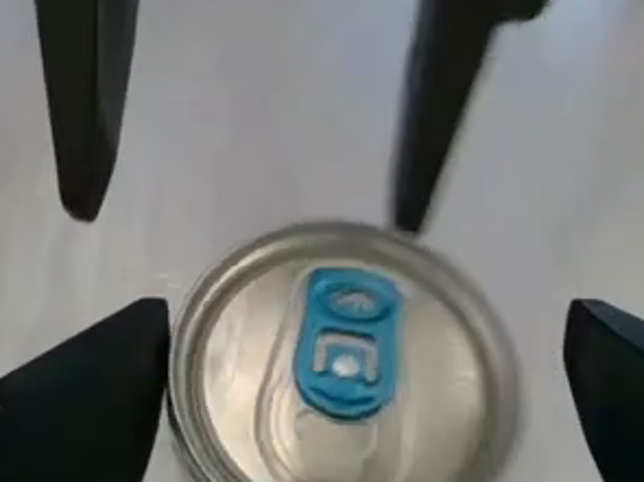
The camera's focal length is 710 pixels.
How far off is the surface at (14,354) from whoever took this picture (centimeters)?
around 24.1 cm
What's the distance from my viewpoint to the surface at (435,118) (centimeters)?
around 13.0 cm
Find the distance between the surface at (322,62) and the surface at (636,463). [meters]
around 0.278 m
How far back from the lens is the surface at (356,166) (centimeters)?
around 30.3 cm
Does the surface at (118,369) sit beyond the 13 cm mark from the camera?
no
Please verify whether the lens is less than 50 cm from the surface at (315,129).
yes
